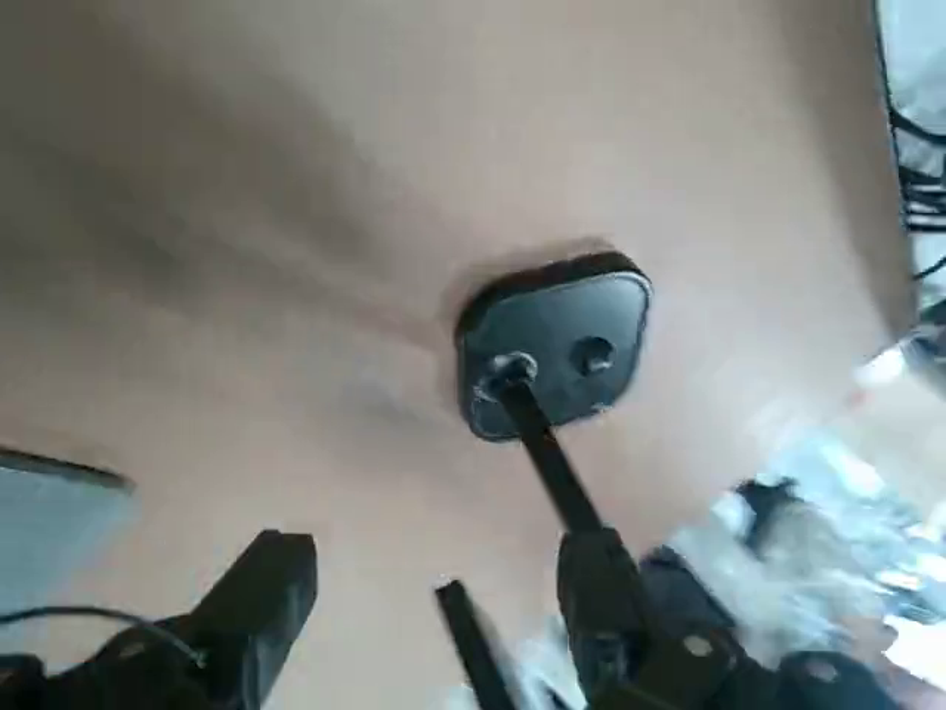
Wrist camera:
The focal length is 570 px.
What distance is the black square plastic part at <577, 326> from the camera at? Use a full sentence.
The z-distance from the camera to the black square plastic part at <577, 326> is 13.2 in.
